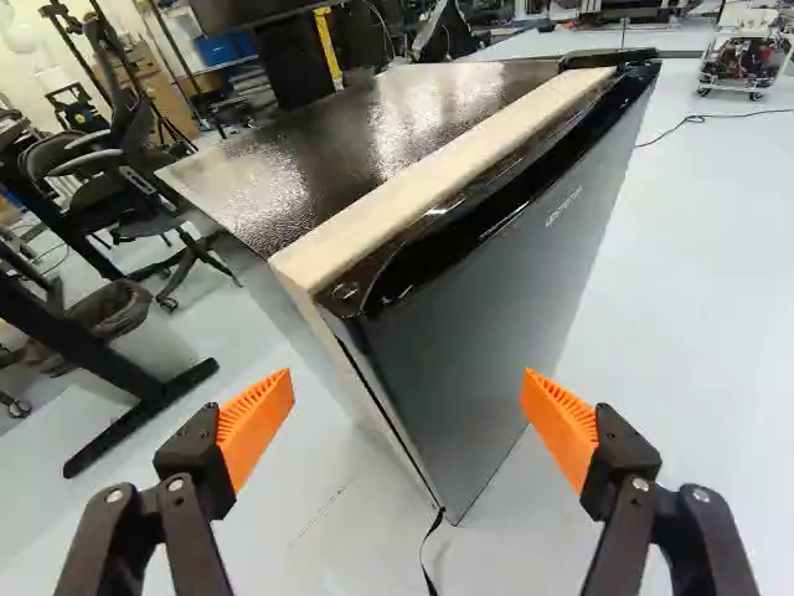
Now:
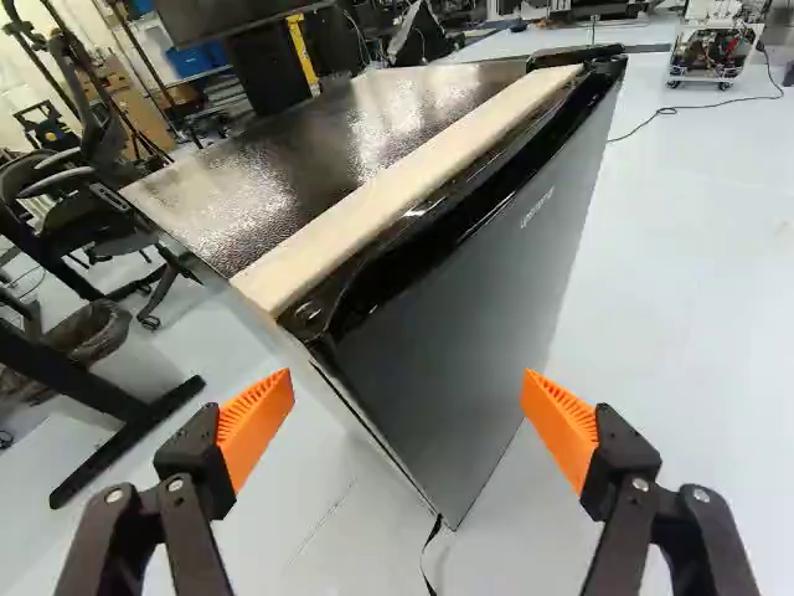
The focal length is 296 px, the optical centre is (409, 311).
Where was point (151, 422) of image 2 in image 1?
[165, 401]
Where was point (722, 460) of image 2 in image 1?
[731, 475]
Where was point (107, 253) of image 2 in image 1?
[130, 235]
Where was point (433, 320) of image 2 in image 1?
[457, 310]
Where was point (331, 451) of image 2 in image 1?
[338, 439]
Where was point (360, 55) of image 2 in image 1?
[385, 50]
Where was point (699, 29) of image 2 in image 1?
[732, 37]
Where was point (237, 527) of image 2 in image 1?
[243, 506]
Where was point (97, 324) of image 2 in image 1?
[118, 303]
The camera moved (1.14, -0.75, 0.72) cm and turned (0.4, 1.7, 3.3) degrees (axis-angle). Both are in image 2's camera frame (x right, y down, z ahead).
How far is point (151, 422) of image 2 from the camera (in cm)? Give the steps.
Match in image 1: (165, 401)
Lens distortion: small
Corrected for the turn = (165, 401) rotated by (-0.4, -1.7, -3.3) degrees = (155, 420)
Parallax in x = 155 − 151 = 4 px, too small to triangulate
Depth by eye ≈ 102.9 cm
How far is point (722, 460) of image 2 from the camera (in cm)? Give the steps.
Match in image 1: (731, 475)
Lens distortion: too large to triangulate
Depth by eye ≈ 69.9 cm
